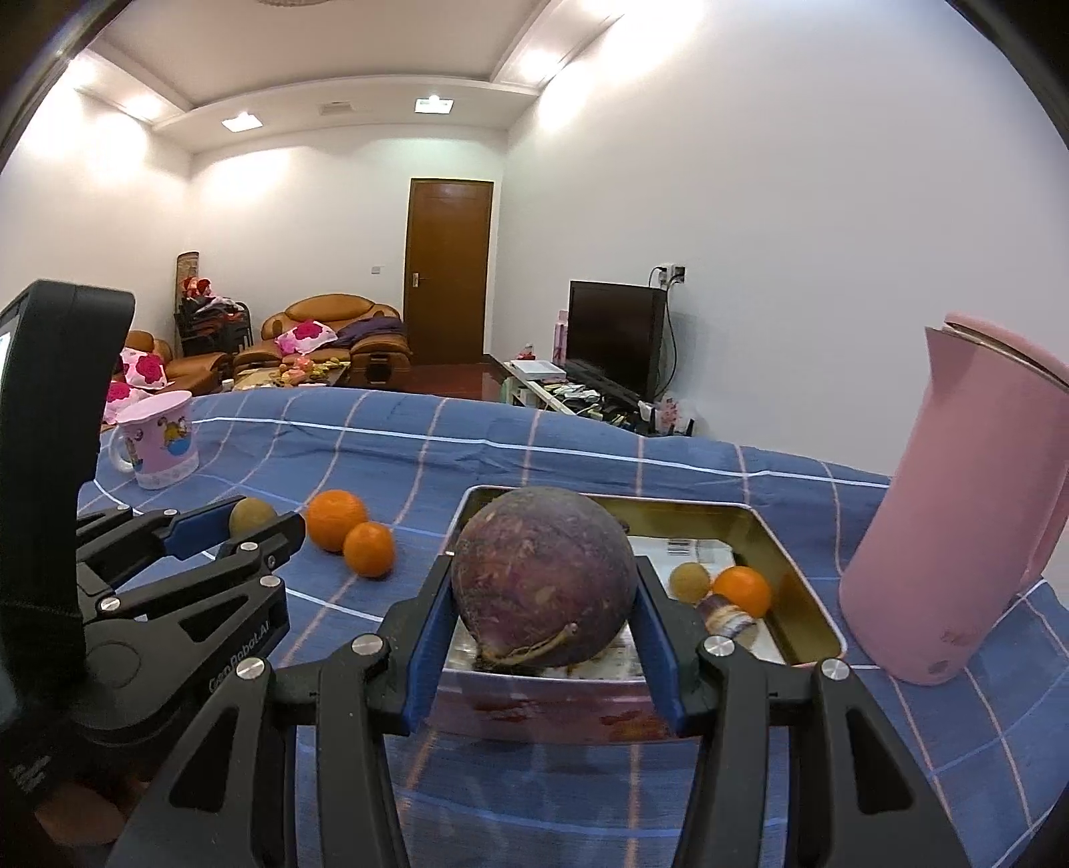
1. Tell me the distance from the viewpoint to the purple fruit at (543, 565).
The camera is 8.7 cm from the purple fruit at (543, 565).
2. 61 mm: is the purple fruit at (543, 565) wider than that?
nope
